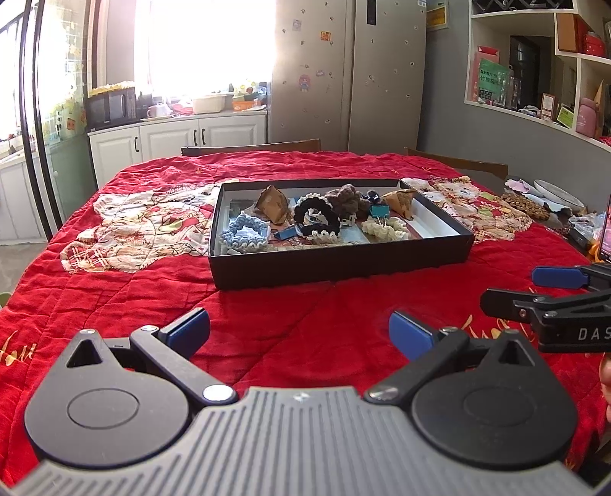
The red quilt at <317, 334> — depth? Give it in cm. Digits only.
23.4
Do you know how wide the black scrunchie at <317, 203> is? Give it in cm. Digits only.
5.7
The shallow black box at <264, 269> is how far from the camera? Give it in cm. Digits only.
27.5
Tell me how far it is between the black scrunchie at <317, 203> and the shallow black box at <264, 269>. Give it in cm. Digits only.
13.6
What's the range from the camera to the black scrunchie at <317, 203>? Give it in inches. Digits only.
14.6
